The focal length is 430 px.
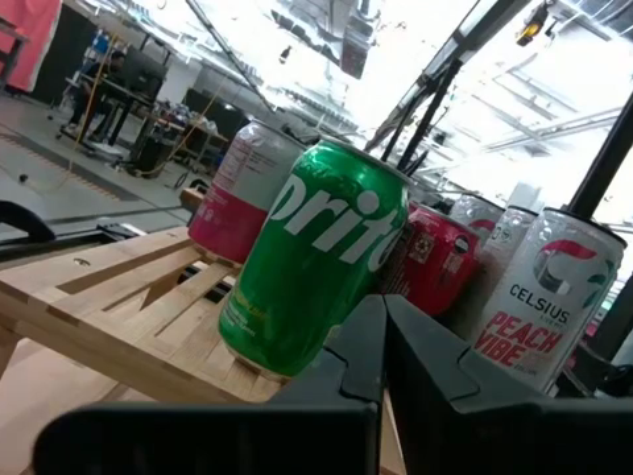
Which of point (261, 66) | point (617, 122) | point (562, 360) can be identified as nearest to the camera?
point (562, 360)

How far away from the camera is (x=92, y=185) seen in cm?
447.8

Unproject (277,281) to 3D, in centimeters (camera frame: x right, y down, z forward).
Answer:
(-1.9, 2.2, 21.1)

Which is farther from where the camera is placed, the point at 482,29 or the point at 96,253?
the point at 482,29

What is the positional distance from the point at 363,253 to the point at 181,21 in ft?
20.421

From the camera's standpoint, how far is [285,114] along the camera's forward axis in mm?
5672

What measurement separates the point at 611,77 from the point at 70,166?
543.9 cm

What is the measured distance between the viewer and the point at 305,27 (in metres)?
5.363

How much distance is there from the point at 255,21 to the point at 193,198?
4468 millimetres

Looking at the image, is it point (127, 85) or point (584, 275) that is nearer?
point (584, 275)

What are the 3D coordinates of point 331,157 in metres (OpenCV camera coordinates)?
(0.008, -0.039, 0.208)

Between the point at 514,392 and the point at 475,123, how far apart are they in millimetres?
5764

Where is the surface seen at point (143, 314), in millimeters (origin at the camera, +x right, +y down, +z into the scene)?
(-89, 40, 226)

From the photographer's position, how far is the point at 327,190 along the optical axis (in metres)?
0.203

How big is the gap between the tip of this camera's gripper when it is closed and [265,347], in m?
0.119

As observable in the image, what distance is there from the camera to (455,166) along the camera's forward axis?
542.9 cm

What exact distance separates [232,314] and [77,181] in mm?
4750

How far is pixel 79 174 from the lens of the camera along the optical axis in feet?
15.047

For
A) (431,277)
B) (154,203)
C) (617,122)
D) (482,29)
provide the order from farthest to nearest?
1. (154,203)
2. (482,29)
3. (617,122)
4. (431,277)

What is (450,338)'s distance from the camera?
77mm

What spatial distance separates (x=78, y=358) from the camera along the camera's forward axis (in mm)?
198

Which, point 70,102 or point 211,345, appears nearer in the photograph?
point 211,345

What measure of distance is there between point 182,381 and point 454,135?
5612mm

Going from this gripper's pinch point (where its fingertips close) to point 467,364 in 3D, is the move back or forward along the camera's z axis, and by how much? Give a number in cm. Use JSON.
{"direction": "back", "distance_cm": 4.2}

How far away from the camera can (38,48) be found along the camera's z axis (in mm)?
5244

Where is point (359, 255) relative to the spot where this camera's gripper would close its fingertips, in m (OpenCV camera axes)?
(0.003, -0.011, 0.102)

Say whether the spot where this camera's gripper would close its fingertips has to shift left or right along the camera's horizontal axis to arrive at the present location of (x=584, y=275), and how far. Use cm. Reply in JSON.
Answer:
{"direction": "right", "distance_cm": 14.2}
